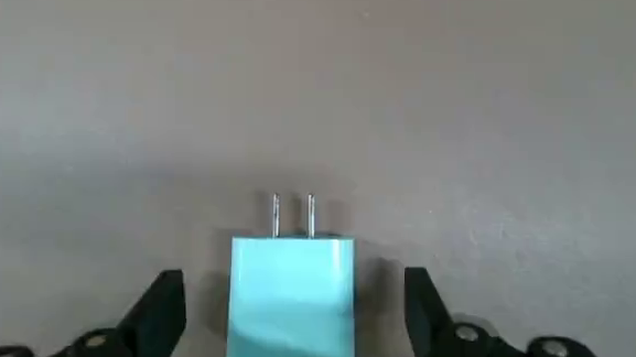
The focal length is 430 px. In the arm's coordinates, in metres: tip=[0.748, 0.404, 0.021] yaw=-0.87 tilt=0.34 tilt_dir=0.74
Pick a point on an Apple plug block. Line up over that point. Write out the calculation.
Apple plug block: at (292, 311)
Spot straight below the gripper: (297, 275)
Offset right in the image: about -0.001 m
Offset up in the image: about -0.010 m
Image right, in the arm's axes = (cos(yaw), sin(yaw)) = (cos(-0.87), sin(-0.87)) = (0.645, -0.764)
Image up, in the arm's axes = (-sin(yaw), cos(yaw)) = (0.764, 0.645)
Move = offset right * image right + offset up * image up = -0.001 * (0.645, -0.764) + (-0.010) * (0.764, 0.645) = (-0.008, -0.006) m
Goal = tip + move = (0.748, 0.404) + (-0.008, -0.006) = (0.740, 0.398) m
Length of the move = sqrt((-0.008)^2 + (-0.006)^2) = 0.010 m
Lined up to begin with (within 0.02 m)? 0.010 < 0.02, so yes
